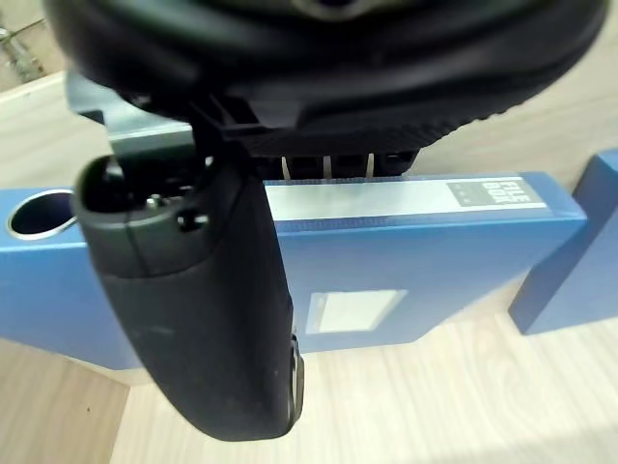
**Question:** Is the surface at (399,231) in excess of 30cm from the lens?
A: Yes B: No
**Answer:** B: No

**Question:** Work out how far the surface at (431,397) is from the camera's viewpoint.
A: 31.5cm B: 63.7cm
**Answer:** A: 31.5cm

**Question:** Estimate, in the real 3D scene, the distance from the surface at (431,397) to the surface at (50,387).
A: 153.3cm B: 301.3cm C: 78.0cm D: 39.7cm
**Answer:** D: 39.7cm

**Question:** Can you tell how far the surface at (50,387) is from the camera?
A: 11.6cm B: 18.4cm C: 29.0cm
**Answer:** C: 29.0cm

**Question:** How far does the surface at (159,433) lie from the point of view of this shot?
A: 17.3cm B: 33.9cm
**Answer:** B: 33.9cm

